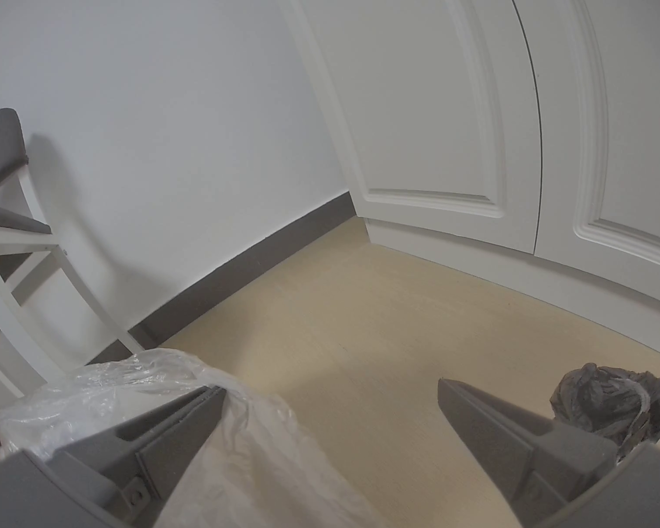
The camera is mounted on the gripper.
Tell me which of point [213, 176] and point [527, 226] is more distant from the lens.

point [213, 176]

Point [410, 345] is how far from the camera? Give it in millimeters. A rough figure will do.

317 mm

Distance, point [213, 176] to point [441, 103]? Give it in millimeters. A rough figure will do.

541 mm

Estimate how far from the lens point [298, 307] is. Give it in millimeters. A rough figure will do.

488 mm

Is point [402, 74] farther from the camera than point [519, 389], or is it the other way around?

point [402, 74]

